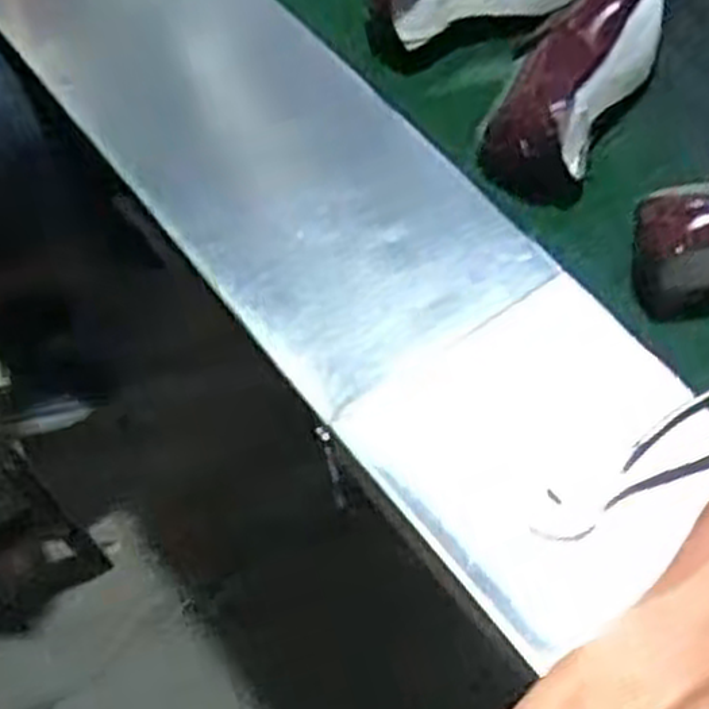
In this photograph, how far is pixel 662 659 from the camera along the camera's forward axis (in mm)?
357

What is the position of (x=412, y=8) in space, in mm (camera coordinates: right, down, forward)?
(56, -311, 1010)

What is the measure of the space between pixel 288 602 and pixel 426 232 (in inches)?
25.05

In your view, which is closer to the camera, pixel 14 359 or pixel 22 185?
pixel 22 185

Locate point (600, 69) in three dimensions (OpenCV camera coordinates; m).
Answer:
(0.211, -0.242, 0.925)

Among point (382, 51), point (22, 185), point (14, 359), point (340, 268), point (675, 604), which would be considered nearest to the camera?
point (675, 604)

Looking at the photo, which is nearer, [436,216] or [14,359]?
[436,216]

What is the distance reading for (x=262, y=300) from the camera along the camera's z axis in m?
0.86

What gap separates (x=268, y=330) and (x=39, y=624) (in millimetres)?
860

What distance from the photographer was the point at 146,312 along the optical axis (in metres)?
1.48

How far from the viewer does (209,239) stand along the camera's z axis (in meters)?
0.90

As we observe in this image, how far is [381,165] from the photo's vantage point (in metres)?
0.92

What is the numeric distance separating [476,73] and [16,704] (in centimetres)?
100.0

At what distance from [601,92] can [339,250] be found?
272 mm

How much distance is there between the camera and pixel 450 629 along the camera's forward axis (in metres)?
1.36

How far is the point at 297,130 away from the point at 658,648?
2.185 feet

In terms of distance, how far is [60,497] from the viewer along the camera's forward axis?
1533 millimetres

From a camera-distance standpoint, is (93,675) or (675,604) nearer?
(675,604)

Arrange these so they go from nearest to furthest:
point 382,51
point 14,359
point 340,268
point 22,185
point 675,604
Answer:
point 675,604
point 340,268
point 382,51
point 22,185
point 14,359

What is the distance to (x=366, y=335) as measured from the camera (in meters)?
0.83

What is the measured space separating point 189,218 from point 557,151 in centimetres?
31.3

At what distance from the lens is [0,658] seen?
1.48 metres

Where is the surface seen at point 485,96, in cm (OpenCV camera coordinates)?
(13.1, -25.3, 108.0)
